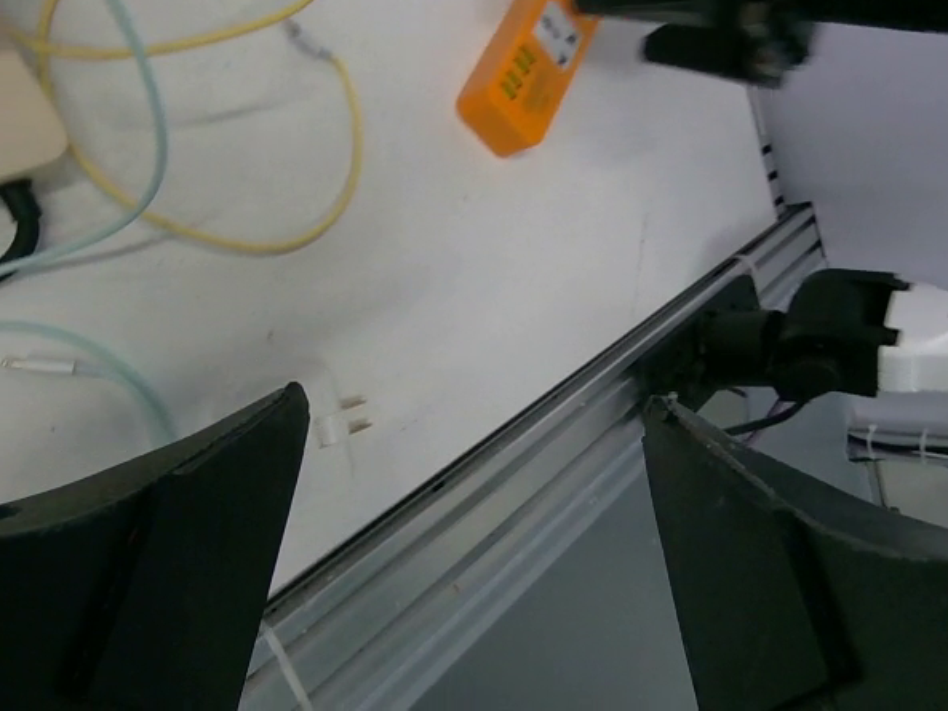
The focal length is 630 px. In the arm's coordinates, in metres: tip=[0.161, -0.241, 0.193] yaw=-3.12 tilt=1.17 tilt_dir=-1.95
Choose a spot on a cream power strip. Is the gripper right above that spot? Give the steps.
Cream power strip: at (27, 131)
Spot straight below the gripper: (217, 405)
Error right in the picture ≈ -0.080 m
Error up in the picture ≈ 0.092 m
Picture right, in the arm's axes = (cos(yaw), sin(yaw)) = (cos(-3.12), sin(-3.12)) = (-1.000, -0.022)
Picture up, in the arm's axes = (-sin(yaw), cos(yaw)) = (0.022, -1.000)
Move = error right × picture right + error up × picture up = -0.080 × (-1.000, -0.022) + 0.092 × (0.022, -1.000) = (0.082, -0.090) m
New position = tip + move = (0.161, -0.241) + (0.082, -0.090) = (0.243, -0.331) m
Distance to move = √(0.082² + (-0.090)²) = 0.122 m
Lined up (within 0.02 m)? 0.122 ≥ 0.02, so no
